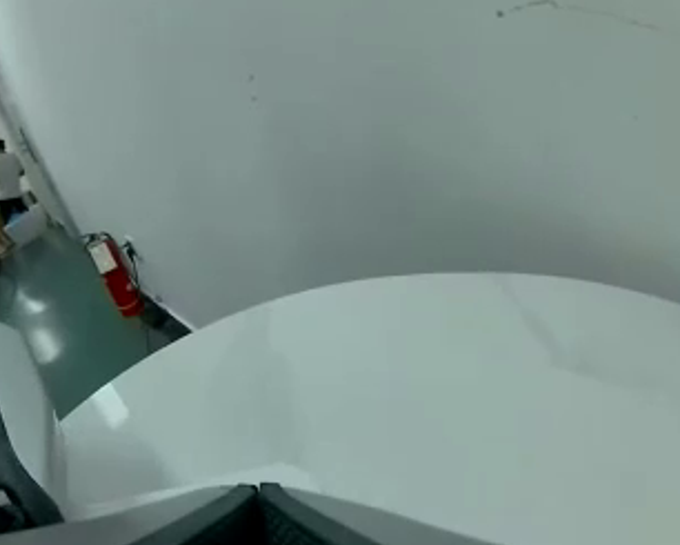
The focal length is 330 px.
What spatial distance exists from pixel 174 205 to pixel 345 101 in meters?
0.589

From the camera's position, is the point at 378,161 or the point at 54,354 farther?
the point at 54,354

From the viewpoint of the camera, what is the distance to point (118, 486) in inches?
5.18

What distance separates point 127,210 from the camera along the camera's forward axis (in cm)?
104.0

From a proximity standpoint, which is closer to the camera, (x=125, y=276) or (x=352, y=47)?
(x=352, y=47)

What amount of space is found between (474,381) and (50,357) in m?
2.256

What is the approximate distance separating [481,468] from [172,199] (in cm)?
82.4

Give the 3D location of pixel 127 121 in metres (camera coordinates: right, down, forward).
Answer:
(-0.494, -0.390, 0.692)

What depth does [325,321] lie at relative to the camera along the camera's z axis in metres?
0.230

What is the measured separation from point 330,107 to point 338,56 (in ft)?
0.185

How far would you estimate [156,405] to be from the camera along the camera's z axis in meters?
0.179

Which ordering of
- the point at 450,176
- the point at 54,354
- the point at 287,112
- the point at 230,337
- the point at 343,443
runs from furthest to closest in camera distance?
the point at 54,354 → the point at 287,112 → the point at 450,176 → the point at 230,337 → the point at 343,443

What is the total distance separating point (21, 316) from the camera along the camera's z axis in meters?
1.826

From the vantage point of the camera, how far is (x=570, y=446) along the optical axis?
0.136 meters

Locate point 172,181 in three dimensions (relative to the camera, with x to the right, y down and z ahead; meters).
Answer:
(-0.376, -0.222, 0.706)

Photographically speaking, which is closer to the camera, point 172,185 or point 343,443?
point 343,443

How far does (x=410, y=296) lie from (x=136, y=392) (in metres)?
0.202

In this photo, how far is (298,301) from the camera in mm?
252

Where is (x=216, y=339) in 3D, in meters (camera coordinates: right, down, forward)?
(-0.089, 0.048, 0.227)

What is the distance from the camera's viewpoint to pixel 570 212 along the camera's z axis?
26.3 cm

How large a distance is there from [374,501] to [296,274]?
1.527 feet

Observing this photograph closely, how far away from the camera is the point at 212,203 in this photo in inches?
25.28

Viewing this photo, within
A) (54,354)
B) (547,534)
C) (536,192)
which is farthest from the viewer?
(54,354)
